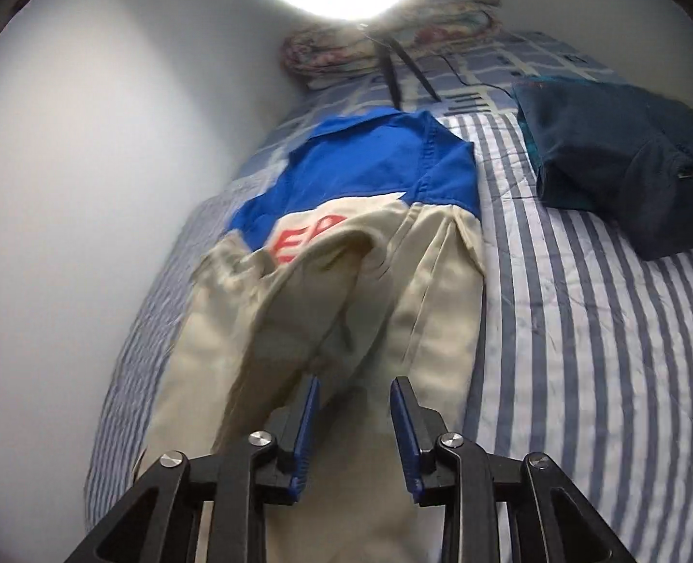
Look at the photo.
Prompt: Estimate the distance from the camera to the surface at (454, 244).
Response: 221 mm.

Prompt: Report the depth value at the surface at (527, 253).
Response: 213 mm.

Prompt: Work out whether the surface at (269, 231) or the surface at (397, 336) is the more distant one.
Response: The surface at (269, 231).

